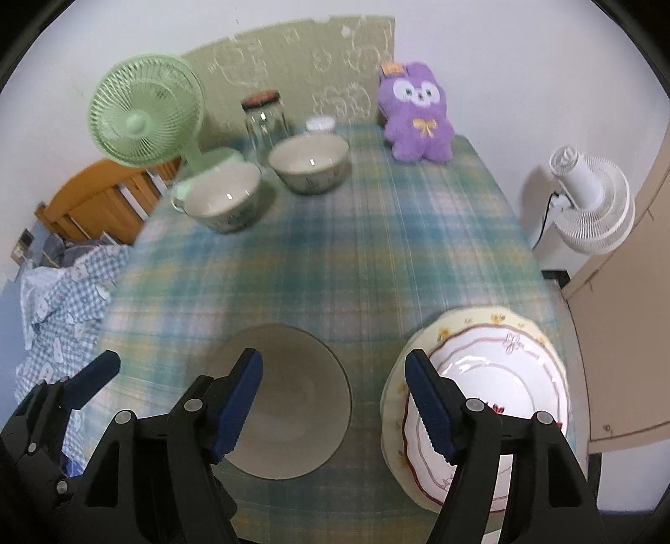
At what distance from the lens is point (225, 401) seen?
0.077 m

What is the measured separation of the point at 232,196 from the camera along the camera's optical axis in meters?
0.376

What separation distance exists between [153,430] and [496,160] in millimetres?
801

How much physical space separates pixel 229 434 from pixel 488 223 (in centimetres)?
41.0

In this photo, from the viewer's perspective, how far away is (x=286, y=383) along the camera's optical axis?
0.189m

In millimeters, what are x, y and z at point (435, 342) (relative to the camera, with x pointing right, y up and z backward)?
(94, -51, -219)

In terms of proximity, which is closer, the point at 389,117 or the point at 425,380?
the point at 425,380

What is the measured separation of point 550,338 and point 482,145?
0.520 metres

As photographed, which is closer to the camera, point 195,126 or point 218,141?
point 195,126

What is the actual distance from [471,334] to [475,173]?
0.352 meters

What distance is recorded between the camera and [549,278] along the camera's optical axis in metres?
1.029

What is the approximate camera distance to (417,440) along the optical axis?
172 millimetres

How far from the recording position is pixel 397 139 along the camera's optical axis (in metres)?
0.406

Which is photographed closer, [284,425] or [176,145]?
[284,425]

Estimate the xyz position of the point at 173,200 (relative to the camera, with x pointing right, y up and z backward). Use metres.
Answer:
(-0.334, 0.181, -0.445)

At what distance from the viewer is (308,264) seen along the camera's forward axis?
330mm

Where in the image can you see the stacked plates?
[494,401]

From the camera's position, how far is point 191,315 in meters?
0.308
